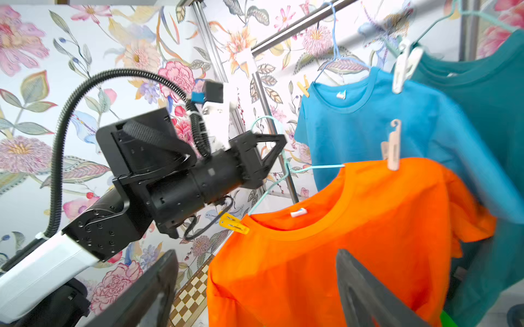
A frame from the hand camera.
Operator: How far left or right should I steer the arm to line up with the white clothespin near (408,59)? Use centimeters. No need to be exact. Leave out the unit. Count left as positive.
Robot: -21
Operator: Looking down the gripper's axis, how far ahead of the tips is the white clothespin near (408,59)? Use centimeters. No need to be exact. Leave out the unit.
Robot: 22
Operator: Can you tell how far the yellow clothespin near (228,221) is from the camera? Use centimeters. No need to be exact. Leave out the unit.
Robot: 29
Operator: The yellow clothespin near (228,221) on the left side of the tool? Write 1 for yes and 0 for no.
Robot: 1
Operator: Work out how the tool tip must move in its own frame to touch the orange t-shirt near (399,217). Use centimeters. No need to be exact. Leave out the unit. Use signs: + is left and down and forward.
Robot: (-19, 9, 12)
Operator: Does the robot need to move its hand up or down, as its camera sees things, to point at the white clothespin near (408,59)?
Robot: up
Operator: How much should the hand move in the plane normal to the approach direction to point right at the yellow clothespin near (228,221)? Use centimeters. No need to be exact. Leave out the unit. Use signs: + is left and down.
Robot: (5, 12)
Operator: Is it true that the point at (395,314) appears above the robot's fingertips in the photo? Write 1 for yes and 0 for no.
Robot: 0
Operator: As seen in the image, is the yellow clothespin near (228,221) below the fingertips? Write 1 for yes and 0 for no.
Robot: 0
